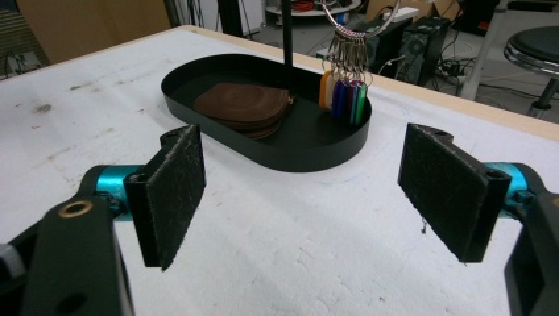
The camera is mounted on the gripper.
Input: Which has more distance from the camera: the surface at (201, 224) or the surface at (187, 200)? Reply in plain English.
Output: The surface at (201, 224) is farther.
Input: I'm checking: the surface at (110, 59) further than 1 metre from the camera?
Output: Nope
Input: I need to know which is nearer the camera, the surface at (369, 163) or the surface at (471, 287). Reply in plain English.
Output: The surface at (471, 287) is nearer the lens.
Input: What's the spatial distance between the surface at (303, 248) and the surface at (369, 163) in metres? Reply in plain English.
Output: Around 0.115 metres.
